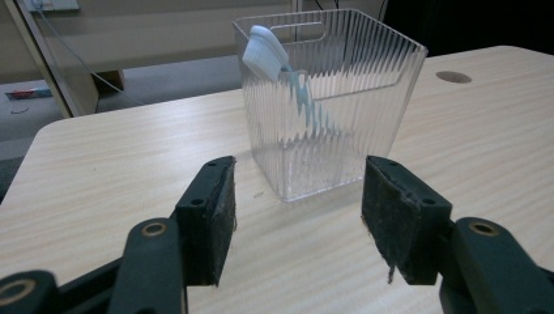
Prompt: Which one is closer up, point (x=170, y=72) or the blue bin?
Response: no blue bin in this image

Prompt: Between the pale blue toothbrush located at (x=277, y=64) and point (x=15, y=39), what's the distance (feet)? Round it.
Response: 5 ft

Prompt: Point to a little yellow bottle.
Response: no little yellow bottle visible

Prompt: closer to camera: point (x=54, y=107) or point (x=404, y=301)?
Response: point (x=404, y=301)

Prompt: Depth order question: does point (x=54, y=93) come after point (x=32, y=267) going away from the camera?
Response: yes

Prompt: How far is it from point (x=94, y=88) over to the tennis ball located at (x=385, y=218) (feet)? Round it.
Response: not in the image

